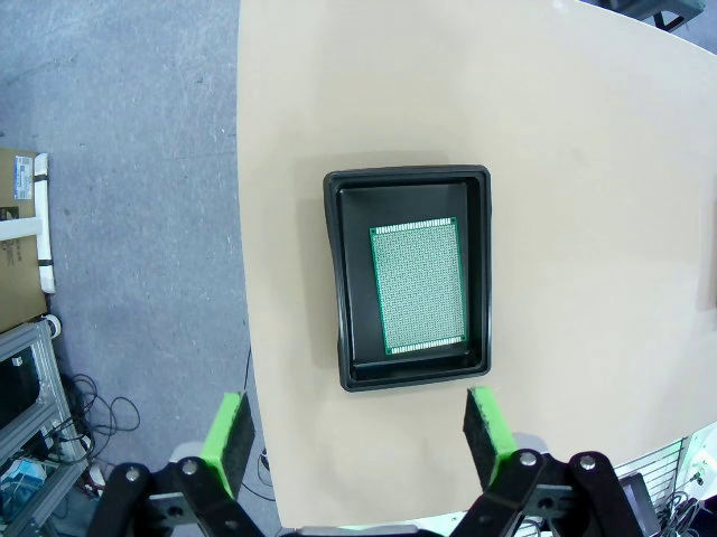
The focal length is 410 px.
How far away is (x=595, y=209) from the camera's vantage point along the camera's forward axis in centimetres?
37.2

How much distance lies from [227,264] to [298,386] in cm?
91.1

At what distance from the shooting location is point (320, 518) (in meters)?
0.402

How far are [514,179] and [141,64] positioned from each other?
124.6 centimetres

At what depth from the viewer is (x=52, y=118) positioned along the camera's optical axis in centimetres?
103.5

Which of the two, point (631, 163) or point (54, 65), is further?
point (54, 65)

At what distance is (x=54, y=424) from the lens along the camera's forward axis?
104.1 centimetres

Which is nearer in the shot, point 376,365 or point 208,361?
point 376,365

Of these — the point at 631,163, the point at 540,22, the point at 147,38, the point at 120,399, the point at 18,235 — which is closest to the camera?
the point at 540,22

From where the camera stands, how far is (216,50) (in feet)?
3.518

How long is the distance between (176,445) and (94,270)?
700mm

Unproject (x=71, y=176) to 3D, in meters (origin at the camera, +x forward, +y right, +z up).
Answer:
(1.087, -0.973, 0.330)

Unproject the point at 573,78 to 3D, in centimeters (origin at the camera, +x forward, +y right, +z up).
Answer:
(34.5, 22.2, 20.4)

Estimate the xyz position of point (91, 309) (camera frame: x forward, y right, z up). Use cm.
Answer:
(117.8, -92.8, -12.3)

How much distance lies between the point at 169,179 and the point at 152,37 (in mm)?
497

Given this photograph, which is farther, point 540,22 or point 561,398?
point 561,398

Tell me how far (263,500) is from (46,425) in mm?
874

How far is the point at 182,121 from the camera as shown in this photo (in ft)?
3.623

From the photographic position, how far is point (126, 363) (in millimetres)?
1225

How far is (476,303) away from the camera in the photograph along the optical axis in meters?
0.351

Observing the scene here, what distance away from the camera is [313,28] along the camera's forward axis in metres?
0.315

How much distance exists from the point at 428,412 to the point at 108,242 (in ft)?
3.928

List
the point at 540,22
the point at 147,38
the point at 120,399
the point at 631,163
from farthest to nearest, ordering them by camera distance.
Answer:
the point at 120,399, the point at 147,38, the point at 631,163, the point at 540,22
